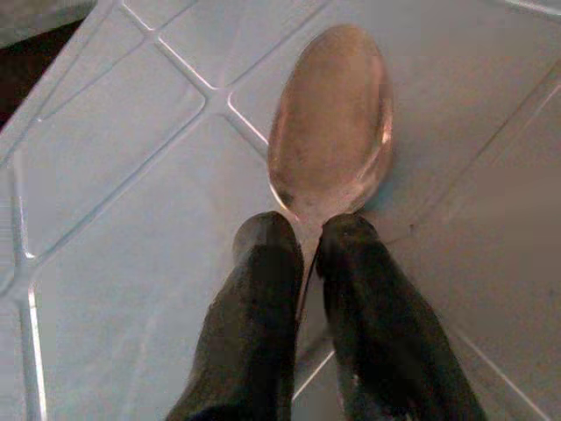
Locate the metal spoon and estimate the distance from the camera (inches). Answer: (334,122), 4.4 inches
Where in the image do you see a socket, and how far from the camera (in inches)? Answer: Socket not found.
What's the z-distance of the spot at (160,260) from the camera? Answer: About 4.8 inches.
